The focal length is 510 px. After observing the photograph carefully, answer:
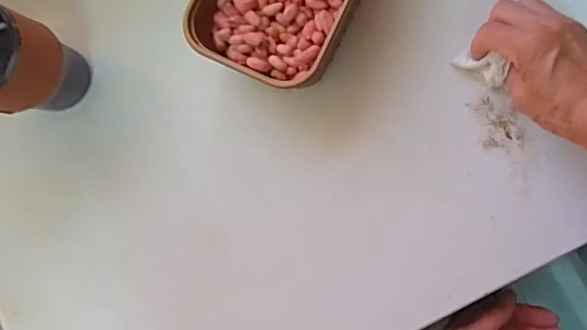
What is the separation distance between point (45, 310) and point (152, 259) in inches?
4.35

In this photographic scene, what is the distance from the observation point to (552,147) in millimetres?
408

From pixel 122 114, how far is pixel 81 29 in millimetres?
96

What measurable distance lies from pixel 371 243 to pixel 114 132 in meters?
0.276

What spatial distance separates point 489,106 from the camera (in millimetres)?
423

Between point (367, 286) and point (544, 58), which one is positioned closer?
point (544, 58)

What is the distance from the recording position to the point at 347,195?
47.8cm

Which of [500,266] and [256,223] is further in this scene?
[256,223]

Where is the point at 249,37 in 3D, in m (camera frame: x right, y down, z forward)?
(-0.035, -0.112, 0.456)

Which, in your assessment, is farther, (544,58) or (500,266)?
(500,266)

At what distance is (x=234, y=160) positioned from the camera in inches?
20.11

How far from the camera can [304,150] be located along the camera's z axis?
0.492m

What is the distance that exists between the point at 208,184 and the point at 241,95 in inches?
3.63

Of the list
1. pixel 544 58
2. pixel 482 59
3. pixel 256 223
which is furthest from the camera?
pixel 256 223

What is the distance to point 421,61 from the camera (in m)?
0.453

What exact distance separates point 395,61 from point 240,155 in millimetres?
174

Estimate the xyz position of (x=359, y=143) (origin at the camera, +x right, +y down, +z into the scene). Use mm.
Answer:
(63, -20, 473)

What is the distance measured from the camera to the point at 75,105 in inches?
21.45

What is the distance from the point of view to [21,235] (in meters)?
0.558

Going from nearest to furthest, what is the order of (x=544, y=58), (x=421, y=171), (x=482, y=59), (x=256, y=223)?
(x=544, y=58) → (x=482, y=59) → (x=421, y=171) → (x=256, y=223)

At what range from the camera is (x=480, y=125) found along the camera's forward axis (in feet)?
1.392

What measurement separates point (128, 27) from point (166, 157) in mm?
133

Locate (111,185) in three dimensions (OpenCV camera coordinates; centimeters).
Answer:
(-17.1, 1.8, 54.5)
